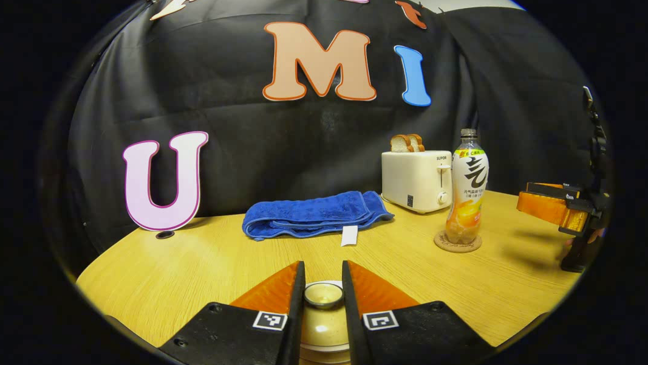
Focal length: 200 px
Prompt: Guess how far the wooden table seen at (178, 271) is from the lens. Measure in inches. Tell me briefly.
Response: In camera coordinates, the wooden table seen at (178, 271) has a depth of 8.6in.

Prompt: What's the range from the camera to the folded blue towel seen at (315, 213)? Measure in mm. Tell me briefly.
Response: The folded blue towel seen at (315, 213) lies at roughly 447mm from the camera.

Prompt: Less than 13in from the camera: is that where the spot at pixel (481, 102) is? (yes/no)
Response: no

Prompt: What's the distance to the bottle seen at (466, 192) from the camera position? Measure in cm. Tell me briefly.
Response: The bottle seen at (466, 192) sits 23.5cm from the camera.

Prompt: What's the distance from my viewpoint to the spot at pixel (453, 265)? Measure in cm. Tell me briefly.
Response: From the lens, the spot at pixel (453, 265) is about 21.7cm away.

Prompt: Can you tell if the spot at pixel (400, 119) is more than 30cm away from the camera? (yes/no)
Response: yes

